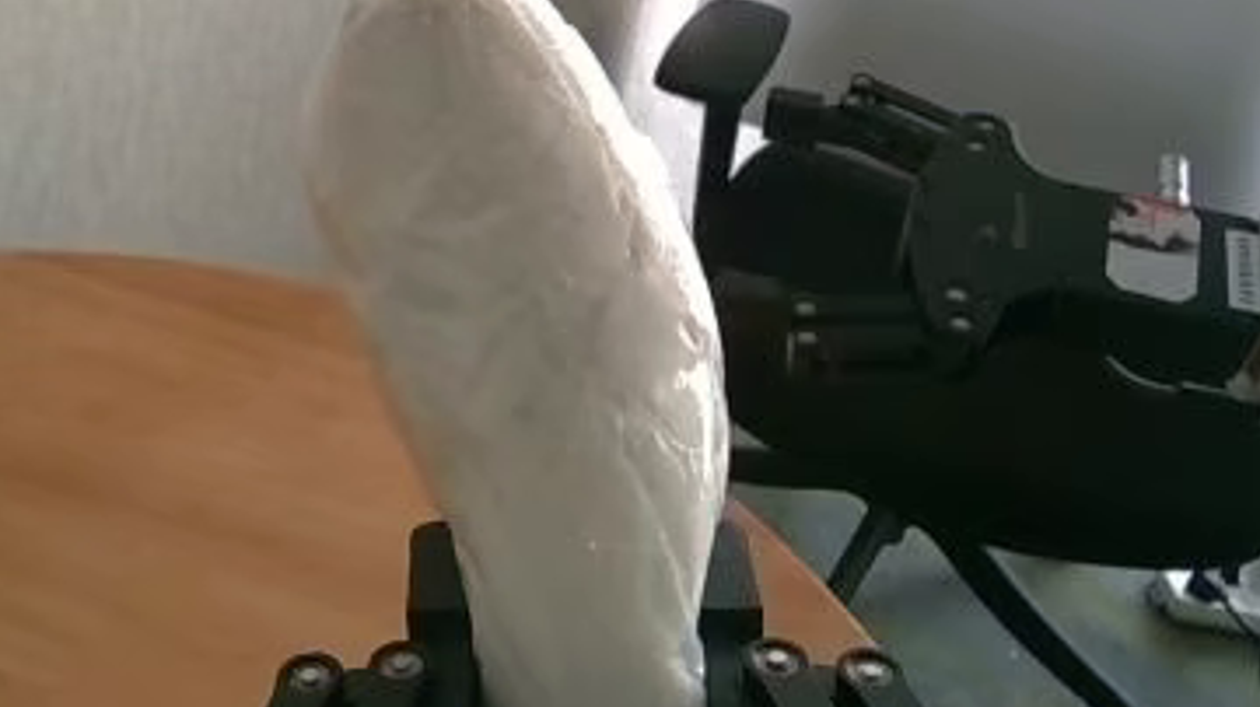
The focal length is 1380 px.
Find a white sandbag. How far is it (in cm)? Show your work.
Position in the image: (491, 201)
Edges: (403, 421), (711, 318)
Apparent size = sqrt((711 - 403)^2 + (421 - 318)^2) = 325 px
Actual size: about 3.6 cm
Depth = focal length * actual size / apparent size = 1380 * 3.6 / 325 = 15.3 cm
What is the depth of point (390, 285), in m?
0.15
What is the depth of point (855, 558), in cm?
141.2
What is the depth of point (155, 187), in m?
0.81
